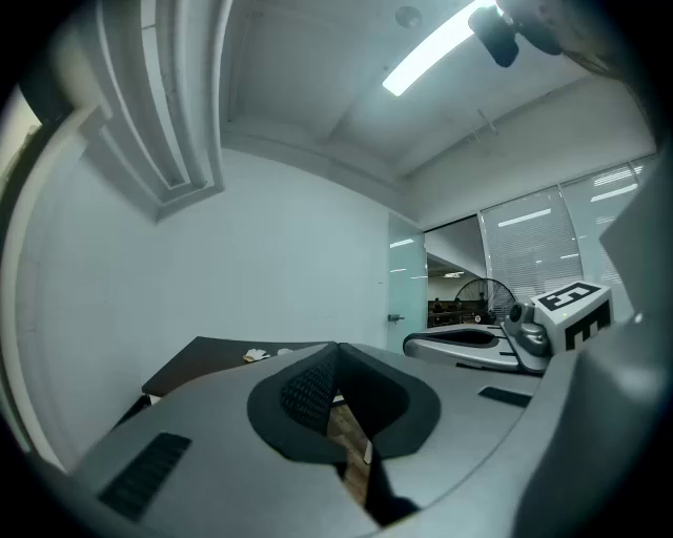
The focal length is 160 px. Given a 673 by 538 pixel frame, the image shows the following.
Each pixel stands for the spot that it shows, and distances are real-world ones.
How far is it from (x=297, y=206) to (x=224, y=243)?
82.0 cm

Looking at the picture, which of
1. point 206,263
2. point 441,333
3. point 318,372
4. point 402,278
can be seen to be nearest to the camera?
point 318,372

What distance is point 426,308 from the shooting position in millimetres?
2441

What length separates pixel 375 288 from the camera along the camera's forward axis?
1.981m

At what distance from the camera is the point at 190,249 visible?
107.0cm

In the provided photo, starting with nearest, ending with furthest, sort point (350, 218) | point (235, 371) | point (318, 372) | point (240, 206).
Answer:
point (235, 371) → point (318, 372) → point (240, 206) → point (350, 218)

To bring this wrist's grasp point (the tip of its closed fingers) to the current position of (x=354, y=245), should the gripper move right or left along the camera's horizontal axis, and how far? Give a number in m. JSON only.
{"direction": "right", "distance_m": 0.186}

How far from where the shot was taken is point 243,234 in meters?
1.317

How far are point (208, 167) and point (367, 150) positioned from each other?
100.37 inches

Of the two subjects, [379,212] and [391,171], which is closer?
[379,212]

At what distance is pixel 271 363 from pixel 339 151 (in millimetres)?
2904

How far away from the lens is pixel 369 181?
2520 millimetres

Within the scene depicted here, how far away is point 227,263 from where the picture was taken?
1.219m

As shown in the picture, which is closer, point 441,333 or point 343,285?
point 441,333

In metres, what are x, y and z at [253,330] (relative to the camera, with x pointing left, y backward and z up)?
(0.742, -1.241, -0.543)

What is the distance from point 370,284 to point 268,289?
46.70 inches

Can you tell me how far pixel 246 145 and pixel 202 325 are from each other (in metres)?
2.062

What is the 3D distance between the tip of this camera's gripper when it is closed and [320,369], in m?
0.032

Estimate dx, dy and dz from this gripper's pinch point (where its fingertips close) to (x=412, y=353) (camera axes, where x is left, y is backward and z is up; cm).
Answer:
(-6.2, -2.4, -2.8)

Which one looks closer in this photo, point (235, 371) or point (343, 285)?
point (235, 371)

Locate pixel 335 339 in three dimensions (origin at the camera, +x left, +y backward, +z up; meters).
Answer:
(0.033, -1.607, -0.763)

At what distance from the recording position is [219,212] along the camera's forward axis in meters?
1.224

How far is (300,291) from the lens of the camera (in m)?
1.506

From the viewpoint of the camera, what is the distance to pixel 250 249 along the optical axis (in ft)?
4.376

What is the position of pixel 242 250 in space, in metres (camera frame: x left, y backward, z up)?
(0.867, -1.295, 0.161)

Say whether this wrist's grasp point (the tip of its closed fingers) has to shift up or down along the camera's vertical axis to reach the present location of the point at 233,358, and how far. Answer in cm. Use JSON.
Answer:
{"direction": "down", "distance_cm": 50.2}

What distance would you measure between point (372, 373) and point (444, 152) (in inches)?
143.05
